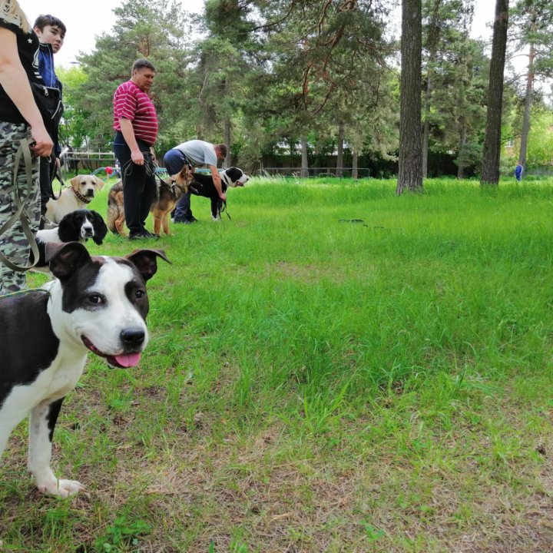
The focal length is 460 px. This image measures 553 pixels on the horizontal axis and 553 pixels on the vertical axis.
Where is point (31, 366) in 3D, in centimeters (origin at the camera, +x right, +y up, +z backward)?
(-85, -31, -158)

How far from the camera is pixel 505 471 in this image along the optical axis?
1.97 m

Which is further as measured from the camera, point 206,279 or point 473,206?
point 473,206

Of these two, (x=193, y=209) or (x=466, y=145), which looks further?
(x=466, y=145)

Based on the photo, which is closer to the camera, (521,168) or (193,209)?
(193,209)

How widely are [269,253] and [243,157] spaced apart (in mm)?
35457

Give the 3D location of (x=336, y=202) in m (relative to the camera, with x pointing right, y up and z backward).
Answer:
(1.41, 1.75, -10.78)

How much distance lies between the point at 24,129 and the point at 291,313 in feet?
6.75

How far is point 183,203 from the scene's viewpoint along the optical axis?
873cm

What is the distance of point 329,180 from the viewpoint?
71.5 ft

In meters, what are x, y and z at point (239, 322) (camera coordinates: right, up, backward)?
(-0.27, -0.34, -3.35)

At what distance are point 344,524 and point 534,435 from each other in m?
1.12

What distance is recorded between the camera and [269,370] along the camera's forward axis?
107 inches

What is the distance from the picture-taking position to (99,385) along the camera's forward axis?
8.75ft

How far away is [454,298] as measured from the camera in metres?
3.70

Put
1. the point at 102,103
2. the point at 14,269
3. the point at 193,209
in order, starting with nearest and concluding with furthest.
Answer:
the point at 14,269, the point at 193,209, the point at 102,103

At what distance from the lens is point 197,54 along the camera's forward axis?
29.7 meters

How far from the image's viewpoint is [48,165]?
10.6ft

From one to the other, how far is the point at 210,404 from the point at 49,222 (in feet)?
14.2

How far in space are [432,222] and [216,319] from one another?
4.46m

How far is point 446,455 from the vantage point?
6.83 ft

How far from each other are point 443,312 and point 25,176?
2.90m

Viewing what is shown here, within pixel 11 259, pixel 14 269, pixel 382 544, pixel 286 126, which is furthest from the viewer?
pixel 286 126
